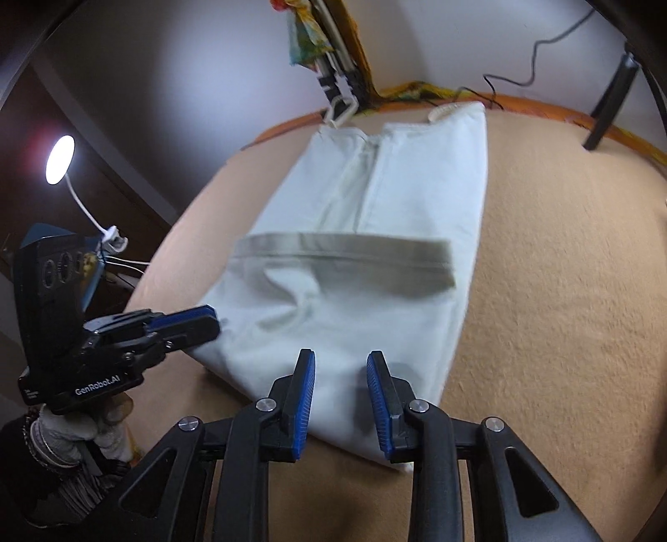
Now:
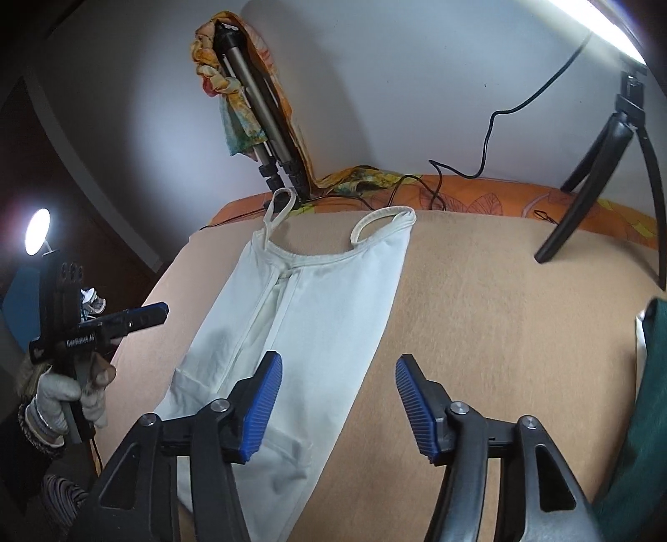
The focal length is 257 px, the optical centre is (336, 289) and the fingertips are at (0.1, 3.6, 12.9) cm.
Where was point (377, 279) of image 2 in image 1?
[471, 139]
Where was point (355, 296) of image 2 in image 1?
[455, 147]
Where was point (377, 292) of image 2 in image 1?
[474, 148]
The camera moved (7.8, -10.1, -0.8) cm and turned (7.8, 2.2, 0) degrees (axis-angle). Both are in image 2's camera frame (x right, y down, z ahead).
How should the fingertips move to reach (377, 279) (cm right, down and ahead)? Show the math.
Same point in image 1: (471, 139)
Lens distortion: too large to triangulate
Depth by eye ≈ 20.7 cm
Right of the camera = (x - centre x) × depth / focal length = (377 - 336) × 20.7 / 257 = 3.3 cm
Down from the camera = (y - centre y) × depth / focal length = (279 - 289) × 20.7 / 257 = -0.8 cm
Offset = (right, down, depth) - fingertips = (3.3, -0.8, 20.7) - (0.1, 3.6, 12.9) = (3.2, -4.4, 7.8) cm
Is that point where the fingertips would close? no
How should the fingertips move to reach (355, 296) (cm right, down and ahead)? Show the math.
Same point in image 1: (455, 147)
Lens distortion: too large to triangulate
Depth by eye ≈ 20.8 cm
Right of the camera = (x - centre x) × depth / focal length = (355 - 336) × 20.8 / 257 = 1.5 cm
Down from the camera = (y - centre y) × depth / focal length = (296 - 289) × 20.8 / 257 = 0.6 cm
Offset = (right, down, depth) - fingertips = (1.5, 0.6, 20.8) - (0.1, 3.6, 12.9) = (1.4, -3.0, 7.9) cm
Is that point where the fingertips would close? no
